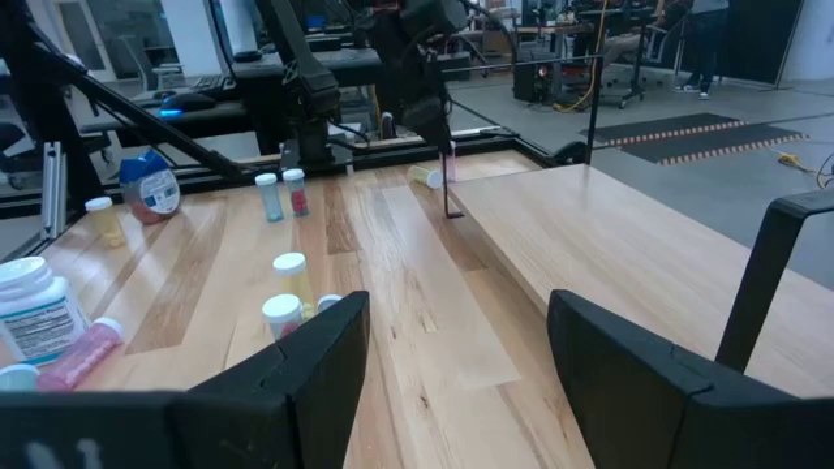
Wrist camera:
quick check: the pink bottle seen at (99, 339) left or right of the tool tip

left

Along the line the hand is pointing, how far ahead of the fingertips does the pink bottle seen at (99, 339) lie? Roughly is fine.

20 cm

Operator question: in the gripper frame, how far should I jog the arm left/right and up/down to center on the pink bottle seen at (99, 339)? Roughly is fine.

left 29 cm / down 15 cm

